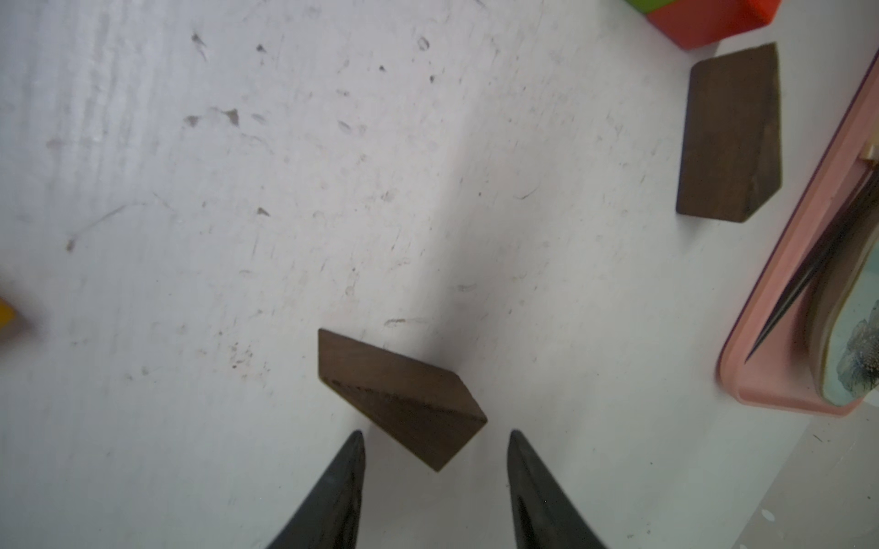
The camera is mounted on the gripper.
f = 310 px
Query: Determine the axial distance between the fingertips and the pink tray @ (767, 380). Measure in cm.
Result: 12.3cm along the approach axis.
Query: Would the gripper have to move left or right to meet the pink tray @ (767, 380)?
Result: Pretty sure it's right.
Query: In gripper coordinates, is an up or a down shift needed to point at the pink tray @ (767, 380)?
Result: You'd move down.
